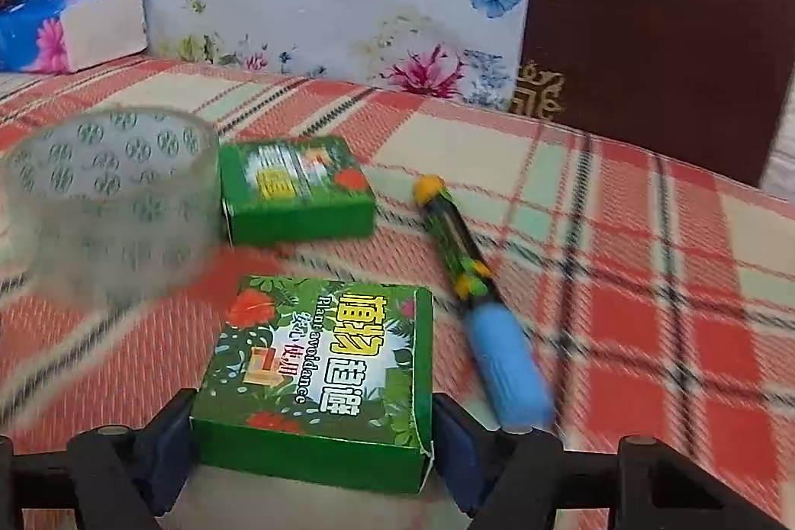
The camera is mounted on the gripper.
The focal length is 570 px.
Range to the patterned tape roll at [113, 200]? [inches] About 6.8 in
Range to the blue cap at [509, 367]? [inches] About 6.4 in
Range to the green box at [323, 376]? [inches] About 5.1 in
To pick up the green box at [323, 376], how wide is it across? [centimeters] About 5.3 cm
